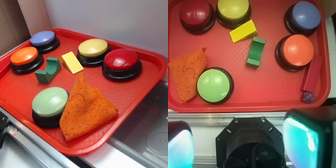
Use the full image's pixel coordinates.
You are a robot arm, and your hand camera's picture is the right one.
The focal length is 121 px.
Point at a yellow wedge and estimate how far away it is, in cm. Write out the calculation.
Pixel: (243, 32)
Opposite edges: (230, 36), (255, 26)
Apparent size = √((255 - 230)² + (36 - 26)²) = 27 px
Physical size ≈ 6.1 cm
Depth = focal length · physical size / apparent size = 121 · 6.1 / 27 = 27.3 cm
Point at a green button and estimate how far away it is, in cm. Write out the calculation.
Pixel: (213, 85)
Opposite edges: (203, 99), (227, 71)
Apparent size = √((227 - 203)² + (99 - 71)²) = 37 px
Physical size ≈ 7.9 cm
Depth = focal length · physical size / apparent size = 121 · 7.9 / 37 = 25.8 cm
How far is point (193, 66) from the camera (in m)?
0.256
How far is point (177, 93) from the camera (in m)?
0.270
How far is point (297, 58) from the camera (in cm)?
25.5
